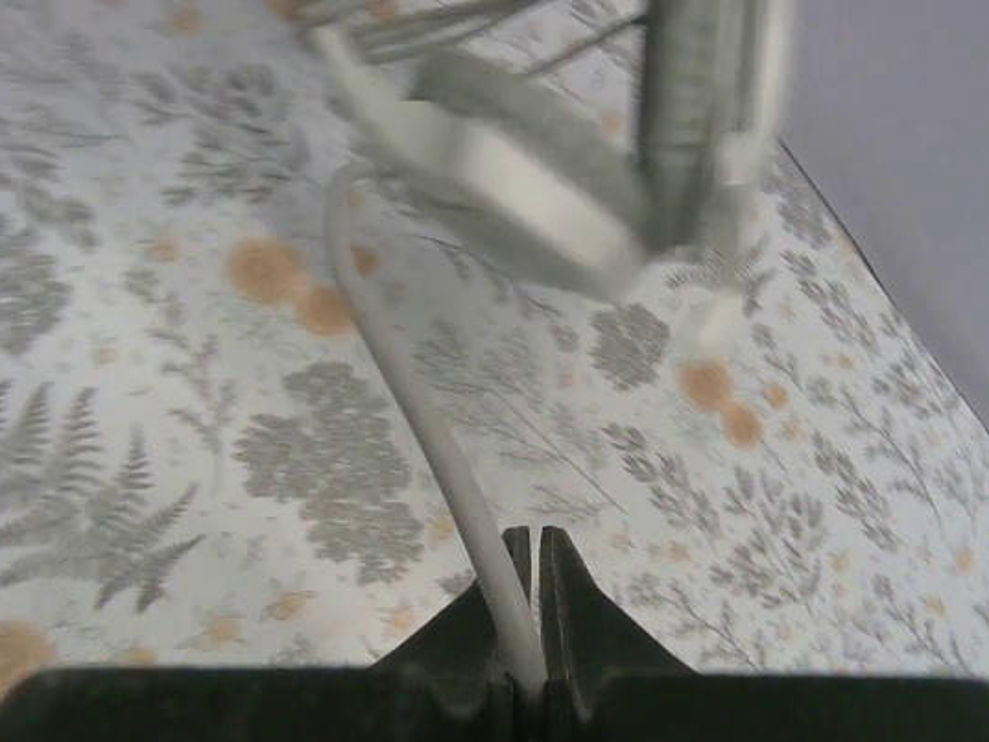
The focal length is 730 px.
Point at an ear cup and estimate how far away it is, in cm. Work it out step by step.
Position in the image: (679, 100)
Endpoints: (638, 119), (710, 127)
Size in the image = √((710 − 638)² + (127 − 119)²) = 72 px
True size ≈ 2.5 cm
Distance = focal length × true size / size in the image = 730 × 2.5 / 72 = 25.3 cm
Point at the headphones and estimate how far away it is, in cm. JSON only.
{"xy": [491, 152], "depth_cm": 24.2}
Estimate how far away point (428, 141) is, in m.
0.252
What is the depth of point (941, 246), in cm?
53.2
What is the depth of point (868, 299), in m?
0.557
